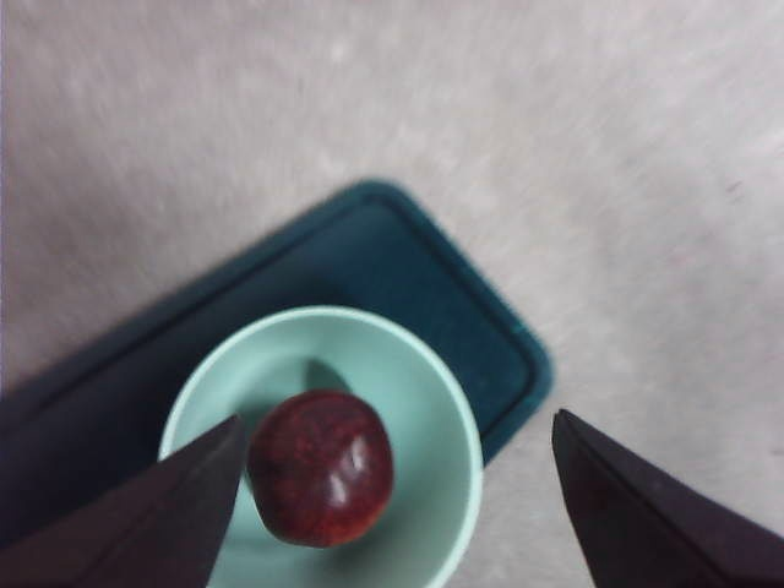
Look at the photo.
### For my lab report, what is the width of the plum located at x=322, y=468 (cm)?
5.6cm, roughly.

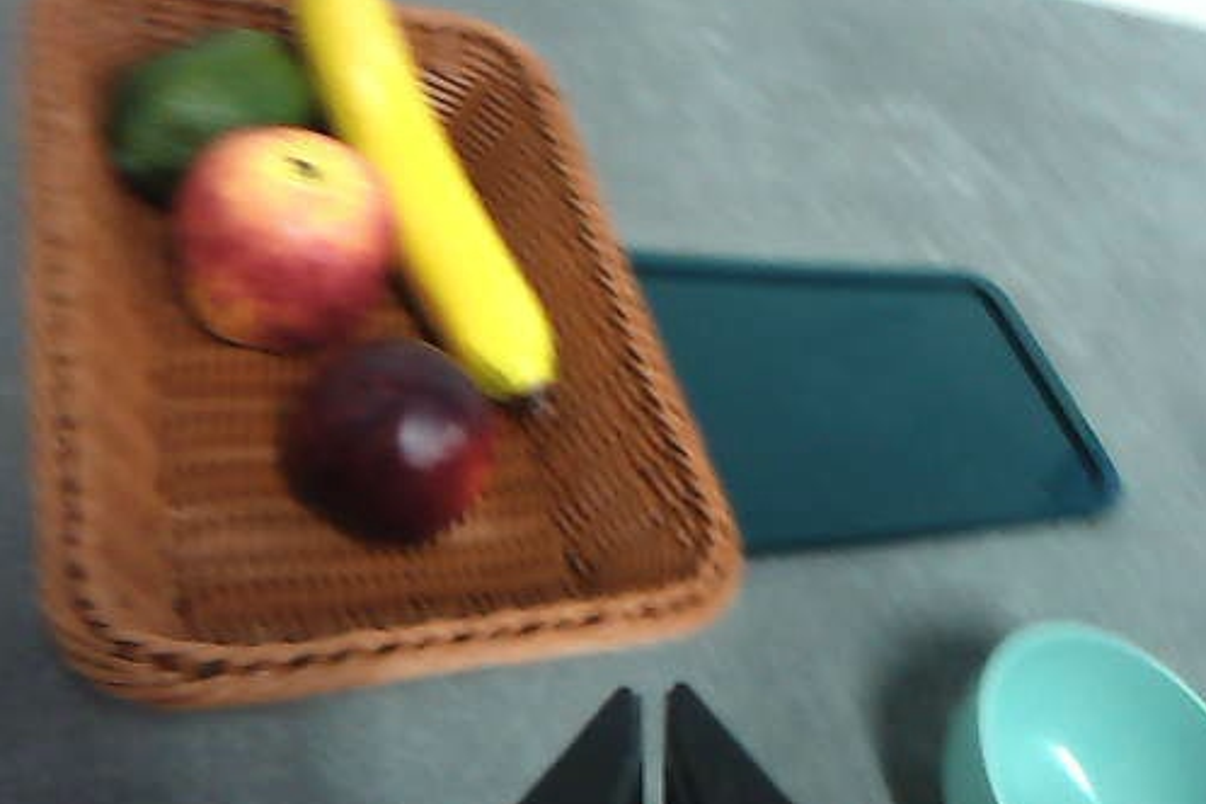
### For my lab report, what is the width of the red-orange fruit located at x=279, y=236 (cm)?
6.8cm, roughly.

